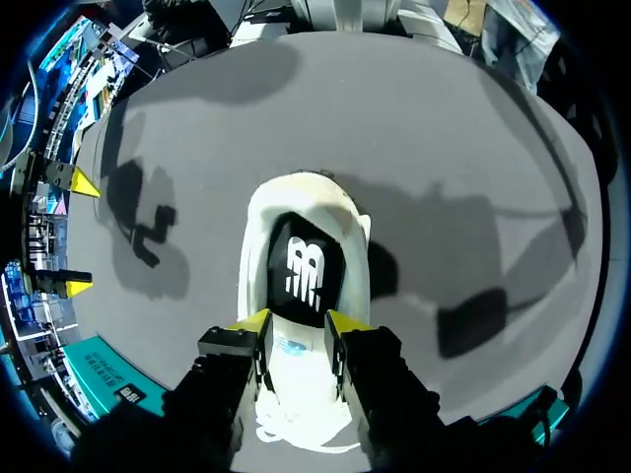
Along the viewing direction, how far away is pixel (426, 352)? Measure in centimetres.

The camera is 18.1 centimetres from pixel (426, 352).

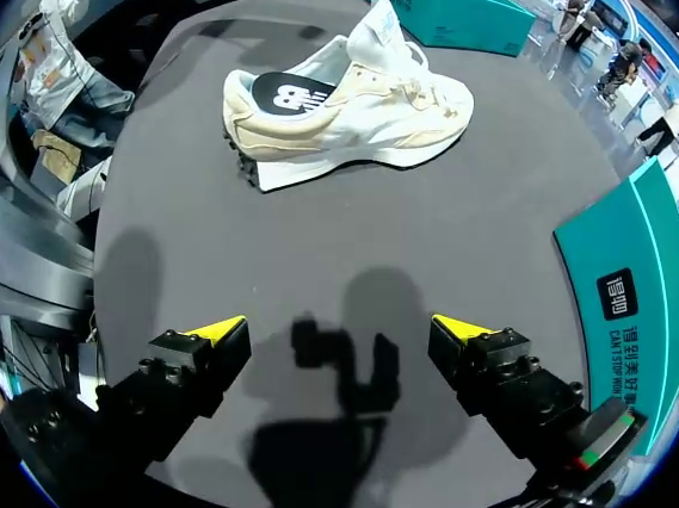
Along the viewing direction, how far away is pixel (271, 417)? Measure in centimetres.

The camera is 19.4 centimetres from pixel (271, 417).

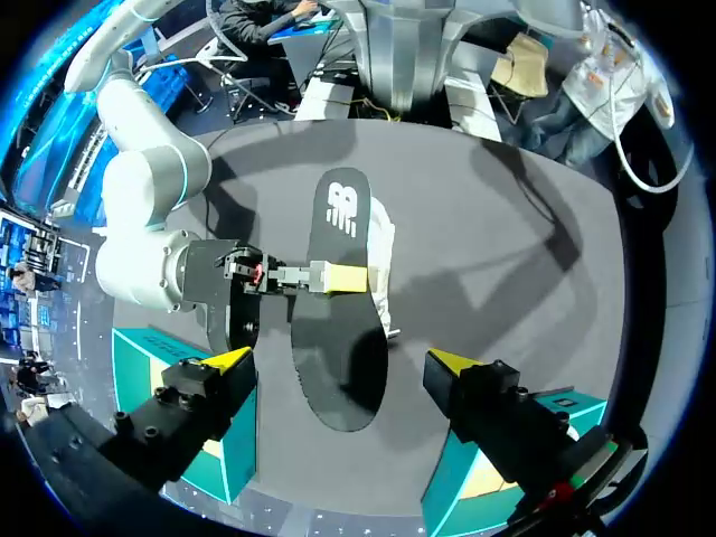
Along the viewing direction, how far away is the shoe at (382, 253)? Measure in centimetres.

The camera is 35.3 centimetres from the shoe at (382, 253).

